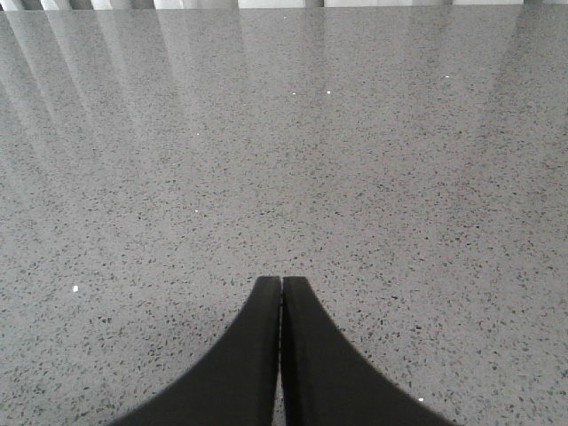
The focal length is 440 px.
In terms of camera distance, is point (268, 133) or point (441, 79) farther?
point (441, 79)

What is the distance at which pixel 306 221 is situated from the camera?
13.25 inches

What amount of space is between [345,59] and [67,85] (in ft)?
1.089

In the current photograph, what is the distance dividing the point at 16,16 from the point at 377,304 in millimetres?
724

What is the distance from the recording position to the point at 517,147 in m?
0.390

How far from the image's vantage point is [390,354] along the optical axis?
0.253 metres

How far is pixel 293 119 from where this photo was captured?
0.443m

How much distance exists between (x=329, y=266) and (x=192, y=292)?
0.312 feet

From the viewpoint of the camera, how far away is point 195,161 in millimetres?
400

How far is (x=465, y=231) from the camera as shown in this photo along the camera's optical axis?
32.1 centimetres

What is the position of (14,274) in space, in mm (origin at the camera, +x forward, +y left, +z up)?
(312, 189, -51)

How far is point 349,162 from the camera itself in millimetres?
387

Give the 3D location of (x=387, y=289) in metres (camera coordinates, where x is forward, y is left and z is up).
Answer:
(0.286, -0.069, -0.057)

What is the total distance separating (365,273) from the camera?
296 mm

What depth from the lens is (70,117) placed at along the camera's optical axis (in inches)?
18.33

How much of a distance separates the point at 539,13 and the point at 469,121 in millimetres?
304

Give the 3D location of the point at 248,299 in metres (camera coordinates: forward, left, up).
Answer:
(0.096, 0.007, -0.021)

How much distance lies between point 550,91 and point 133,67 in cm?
47.2

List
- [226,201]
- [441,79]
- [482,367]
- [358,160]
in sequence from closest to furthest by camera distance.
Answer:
[482,367] < [226,201] < [358,160] < [441,79]

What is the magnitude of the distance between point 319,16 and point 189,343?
0.526m

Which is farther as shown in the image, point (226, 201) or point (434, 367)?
point (226, 201)

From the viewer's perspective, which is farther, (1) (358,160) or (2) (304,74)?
(2) (304,74)

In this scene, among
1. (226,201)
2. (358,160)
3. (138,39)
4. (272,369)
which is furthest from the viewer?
(138,39)
